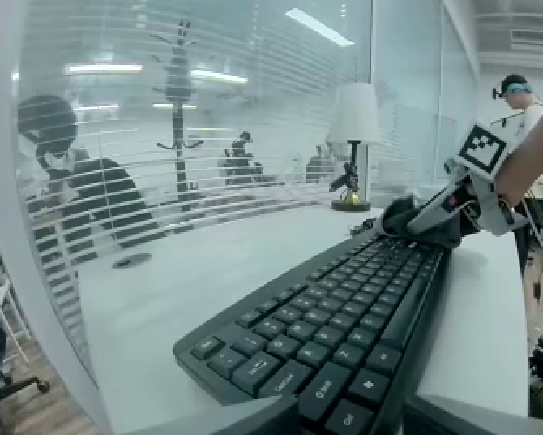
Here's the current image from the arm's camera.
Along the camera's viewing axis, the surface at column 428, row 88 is 137.5 centimeters out.
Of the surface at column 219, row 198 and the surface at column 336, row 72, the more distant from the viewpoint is the surface at column 336, row 72.
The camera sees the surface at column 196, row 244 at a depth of 47.6 centimeters.
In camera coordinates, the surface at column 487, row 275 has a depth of 24.9 centimeters.
